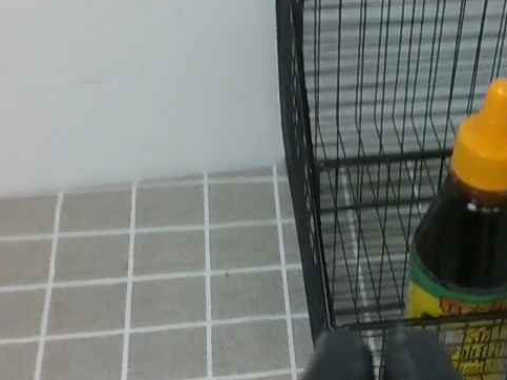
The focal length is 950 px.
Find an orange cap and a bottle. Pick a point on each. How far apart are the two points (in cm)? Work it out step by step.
Orange cap: pixel (491, 139), depth ≈ 39.9 cm
Bottle: pixel (467, 247), depth ≈ 43.0 cm
Offset in the image plane ≈ 4.9 cm
Depth offset = 43.0 − 39.9 = 3.1 cm
Total distance = √(offset in the image plane² + depth offset²) = √(4.9² + 3.1²) = 5.8 cm
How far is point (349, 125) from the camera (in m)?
0.645
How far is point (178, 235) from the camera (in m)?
0.615
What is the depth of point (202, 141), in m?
0.634
